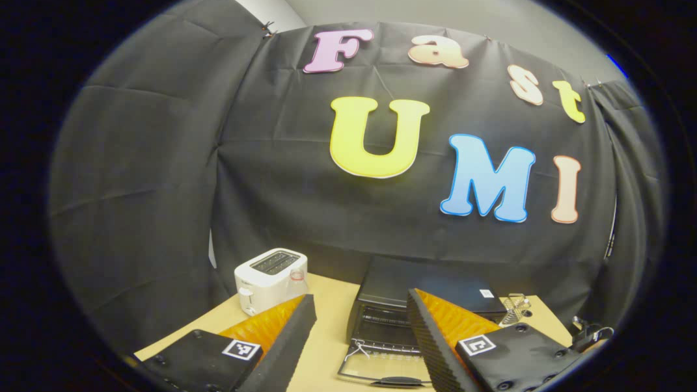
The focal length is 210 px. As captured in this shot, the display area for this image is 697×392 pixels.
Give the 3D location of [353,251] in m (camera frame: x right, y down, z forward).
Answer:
(0.019, 0.237, 0.749)

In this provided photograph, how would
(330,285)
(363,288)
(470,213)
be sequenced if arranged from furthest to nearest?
(330,285) > (470,213) > (363,288)

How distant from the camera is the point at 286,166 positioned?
773 millimetres

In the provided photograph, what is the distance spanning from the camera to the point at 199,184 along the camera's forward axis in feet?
2.313

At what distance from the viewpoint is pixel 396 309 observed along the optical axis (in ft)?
1.130

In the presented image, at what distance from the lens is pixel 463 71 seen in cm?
59.7

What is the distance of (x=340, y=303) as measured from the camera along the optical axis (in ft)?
1.999

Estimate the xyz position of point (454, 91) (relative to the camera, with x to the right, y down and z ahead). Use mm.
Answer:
(397, -458, 623)

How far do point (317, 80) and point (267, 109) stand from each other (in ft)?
0.827

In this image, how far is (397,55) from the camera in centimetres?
67.3

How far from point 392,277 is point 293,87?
2.922 feet

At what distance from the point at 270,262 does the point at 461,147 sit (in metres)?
0.745

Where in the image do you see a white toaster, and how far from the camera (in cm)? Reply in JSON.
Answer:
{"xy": [271, 277], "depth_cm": 45.9}

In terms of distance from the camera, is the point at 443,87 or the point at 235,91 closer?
the point at 443,87

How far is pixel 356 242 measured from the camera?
74.2 cm

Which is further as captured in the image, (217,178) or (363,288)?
(217,178)

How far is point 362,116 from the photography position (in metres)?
0.704

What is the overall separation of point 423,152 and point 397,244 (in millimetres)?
379

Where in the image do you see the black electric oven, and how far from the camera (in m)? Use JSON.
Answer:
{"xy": [423, 283], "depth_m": 0.433}
